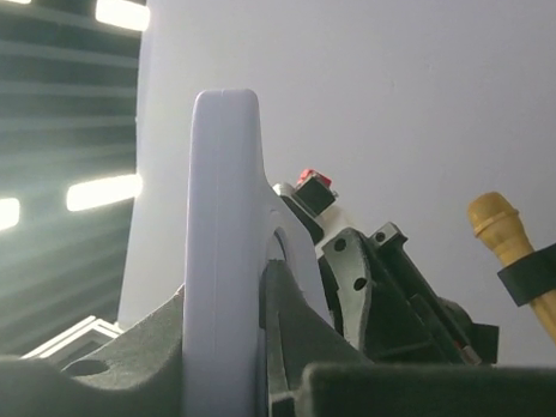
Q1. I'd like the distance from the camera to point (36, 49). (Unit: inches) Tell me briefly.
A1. From the lens, point (36, 49) is about 92.8 inches away.

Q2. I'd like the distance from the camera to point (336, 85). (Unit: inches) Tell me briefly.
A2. From the lens, point (336, 85) is about 29.4 inches away.

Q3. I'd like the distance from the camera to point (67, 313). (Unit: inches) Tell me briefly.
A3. From the lens, point (67, 313) is about 120.0 inches away.

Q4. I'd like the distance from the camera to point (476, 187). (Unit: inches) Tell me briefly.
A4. From the lens, point (476, 187) is about 27.6 inches away.

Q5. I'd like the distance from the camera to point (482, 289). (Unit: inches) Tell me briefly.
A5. From the lens, point (482, 289) is about 28.7 inches away.

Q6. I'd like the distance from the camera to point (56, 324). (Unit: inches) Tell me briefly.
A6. From the lens, point (56, 324) is about 118.0 inches away.

